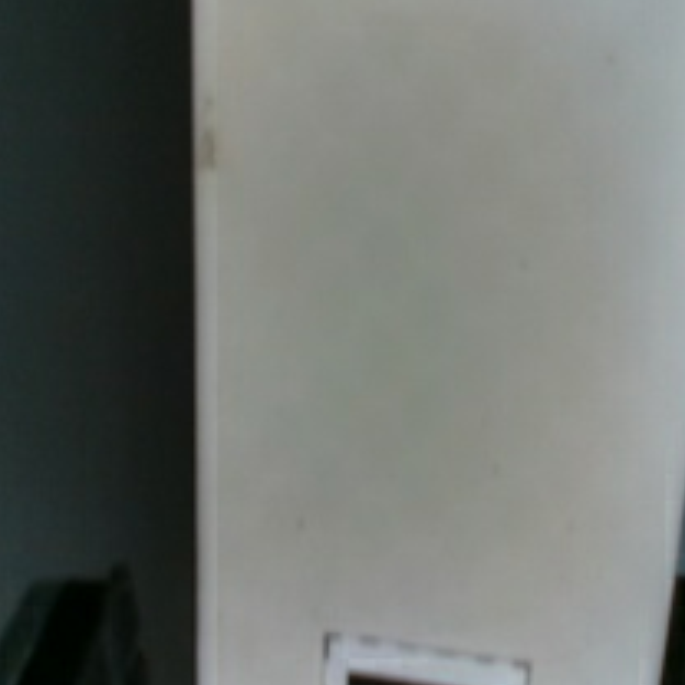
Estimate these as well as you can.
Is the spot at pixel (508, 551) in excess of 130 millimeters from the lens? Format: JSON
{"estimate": false}
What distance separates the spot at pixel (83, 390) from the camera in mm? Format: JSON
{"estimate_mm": 98}
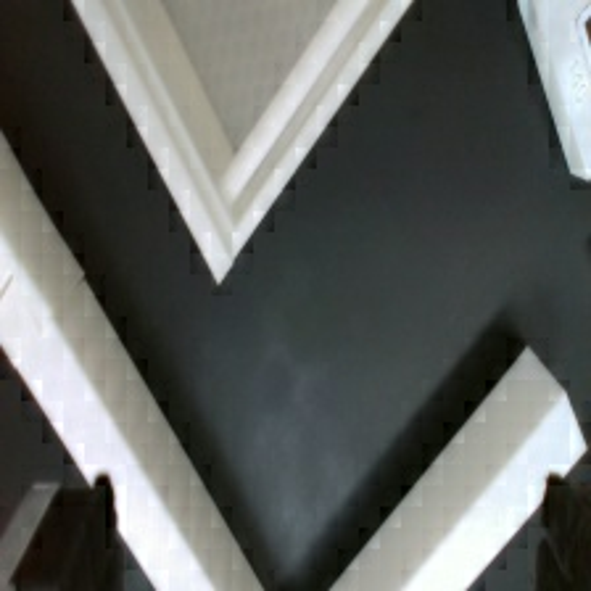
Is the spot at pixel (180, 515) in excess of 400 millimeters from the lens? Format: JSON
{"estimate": false}
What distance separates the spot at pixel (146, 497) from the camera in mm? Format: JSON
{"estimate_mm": 179}
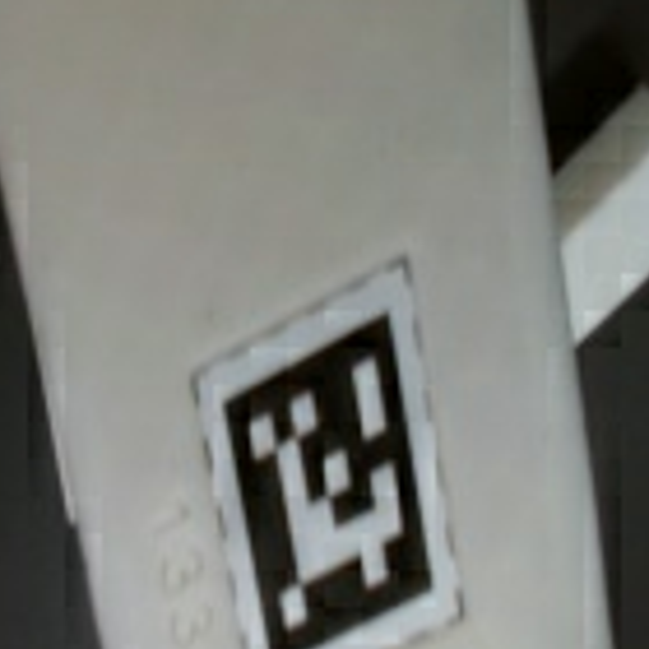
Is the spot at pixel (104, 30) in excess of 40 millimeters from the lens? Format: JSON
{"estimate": true}
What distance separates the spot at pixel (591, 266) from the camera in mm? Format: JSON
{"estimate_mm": 241}
